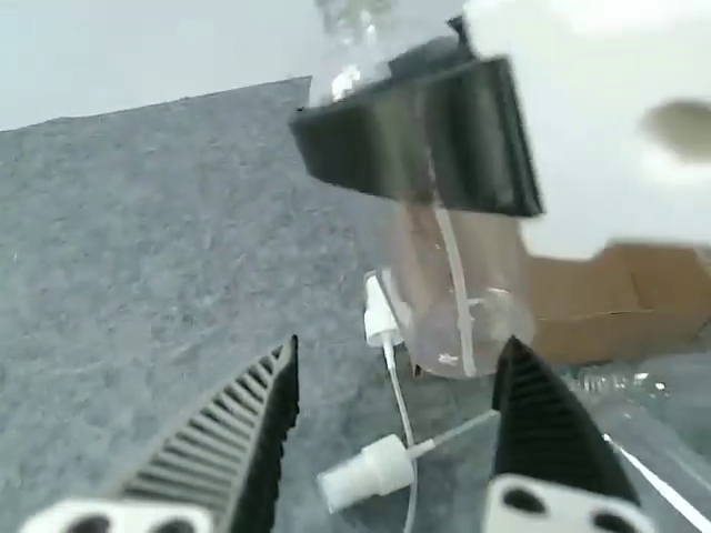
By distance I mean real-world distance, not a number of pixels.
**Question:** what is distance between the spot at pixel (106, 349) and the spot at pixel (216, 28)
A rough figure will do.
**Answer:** Just about 11 inches.

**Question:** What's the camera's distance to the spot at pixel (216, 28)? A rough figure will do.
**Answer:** Approximately 17 inches.

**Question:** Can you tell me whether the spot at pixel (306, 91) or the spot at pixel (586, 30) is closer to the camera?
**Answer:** The spot at pixel (586, 30) sits closer.

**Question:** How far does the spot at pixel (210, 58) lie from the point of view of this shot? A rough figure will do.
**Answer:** Maybe 18 inches.

